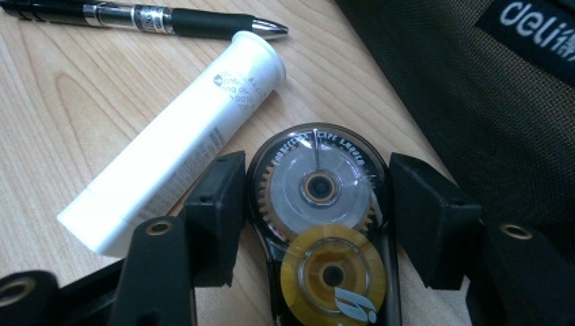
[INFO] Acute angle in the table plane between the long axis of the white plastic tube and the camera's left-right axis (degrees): 53°
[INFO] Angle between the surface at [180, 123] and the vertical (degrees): 82°
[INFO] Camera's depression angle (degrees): 65°
